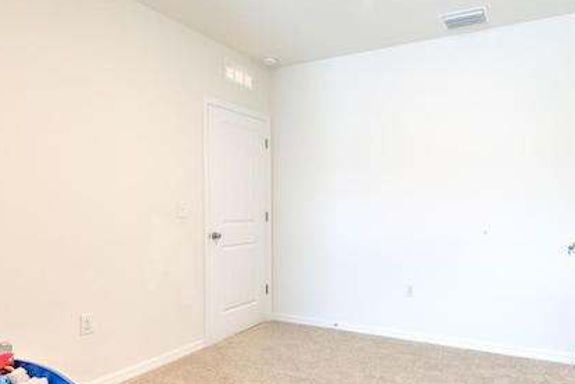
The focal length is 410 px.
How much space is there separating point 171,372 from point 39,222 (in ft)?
4.27

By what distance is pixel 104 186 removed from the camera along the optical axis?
9.09 feet

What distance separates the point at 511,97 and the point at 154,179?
108 inches

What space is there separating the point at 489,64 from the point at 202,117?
233 centimetres

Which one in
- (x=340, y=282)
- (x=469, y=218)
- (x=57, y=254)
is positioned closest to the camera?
(x=57, y=254)

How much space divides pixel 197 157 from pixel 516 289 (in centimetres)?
271

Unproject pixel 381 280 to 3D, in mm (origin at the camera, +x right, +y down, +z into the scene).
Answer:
(854, 799, 3551)

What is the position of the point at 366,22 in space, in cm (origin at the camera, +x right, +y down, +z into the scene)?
(61, -128, 311)

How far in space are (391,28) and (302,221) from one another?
6.24 feet

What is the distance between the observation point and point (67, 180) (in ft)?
8.46

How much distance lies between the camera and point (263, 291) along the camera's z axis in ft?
13.4

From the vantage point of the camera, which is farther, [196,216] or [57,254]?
[196,216]

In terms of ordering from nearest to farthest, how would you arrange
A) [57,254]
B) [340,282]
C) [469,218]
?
[57,254] < [469,218] < [340,282]

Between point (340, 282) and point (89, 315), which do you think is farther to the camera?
point (340, 282)

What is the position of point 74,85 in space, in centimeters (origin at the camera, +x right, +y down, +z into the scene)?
(-125, -63, 264)

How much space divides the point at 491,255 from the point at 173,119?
2671 millimetres

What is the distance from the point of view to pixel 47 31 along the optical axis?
2525 millimetres

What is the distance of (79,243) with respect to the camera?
263 cm

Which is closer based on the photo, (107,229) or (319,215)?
(107,229)

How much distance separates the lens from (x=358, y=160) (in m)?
3.72

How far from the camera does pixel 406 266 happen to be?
11.2 ft

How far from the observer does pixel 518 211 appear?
294 centimetres

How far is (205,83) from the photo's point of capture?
11.5 feet
